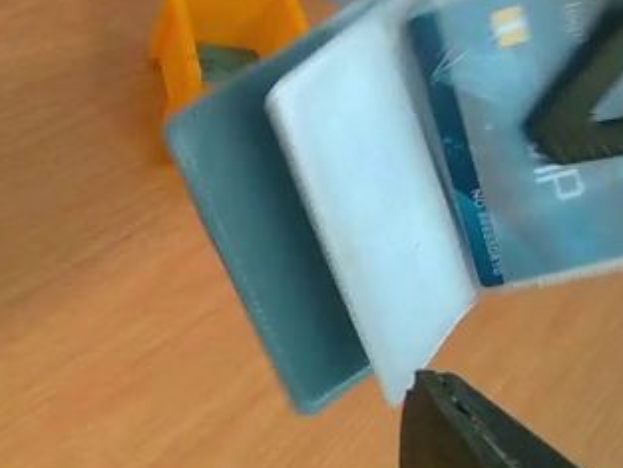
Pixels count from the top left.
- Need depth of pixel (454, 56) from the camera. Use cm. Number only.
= 23.4
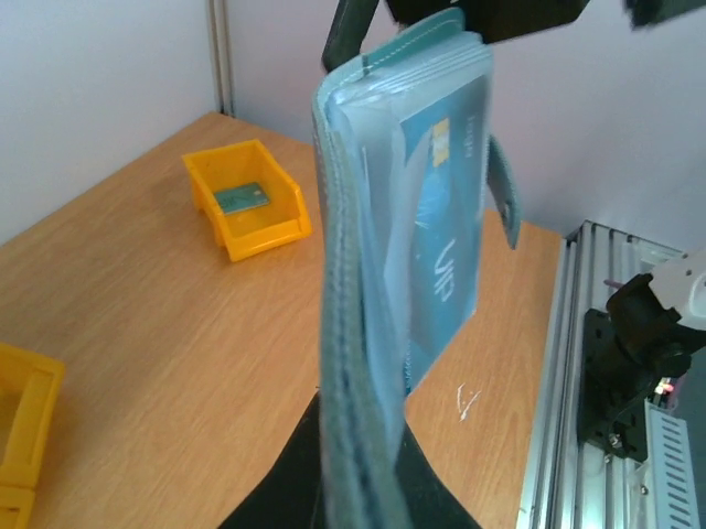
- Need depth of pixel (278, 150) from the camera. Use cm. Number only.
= 79.5
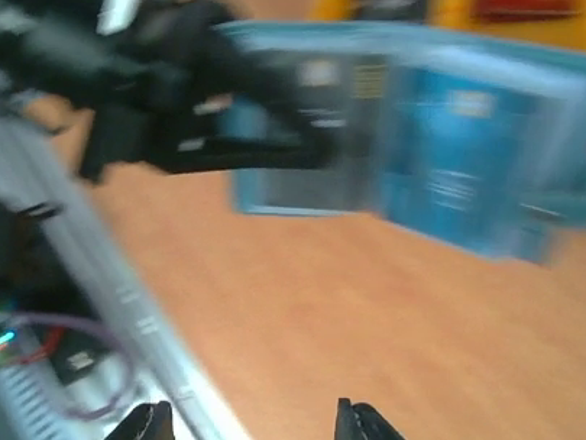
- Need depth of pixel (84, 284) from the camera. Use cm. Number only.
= 56.2
